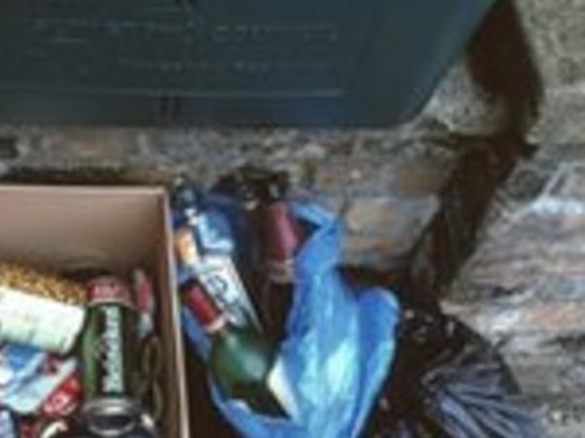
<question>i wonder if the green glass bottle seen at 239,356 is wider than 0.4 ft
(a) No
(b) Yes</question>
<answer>a</answer>
